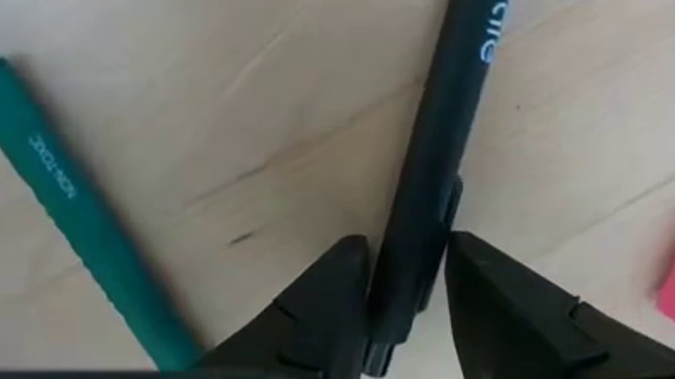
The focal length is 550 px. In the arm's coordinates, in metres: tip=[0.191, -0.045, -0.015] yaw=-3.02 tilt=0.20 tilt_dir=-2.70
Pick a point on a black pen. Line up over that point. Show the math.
Black pen: pixel (430, 184)
Where the gripper would land: (400, 263)
Offset right in the picture ≈ 0.002 m
Offset up in the picture ≈ 0.019 m
Picture right, in the arm's axes = (cos(yaw), sin(yaw)) = (cos(-3.02), sin(-3.02)) = (-0.993, -0.121)
Picture up, in the arm's axes = (-sin(yaw), cos(yaw)) = (0.121, -0.993)
Move = offset right × picture right + offset up × picture up = 0.002 × (-0.993, -0.121) + 0.019 × (0.121, -0.993) = (0.000, -0.019) m
Goal = tip + move = (0.191, -0.045) + (0.000, -0.019) = (0.191, -0.064) m
Distance to move = √(0.000² + (-0.019)²) = 0.019 m
Lined up to begin with (within 0.02 m)? 0.019 < 0.02, so yes
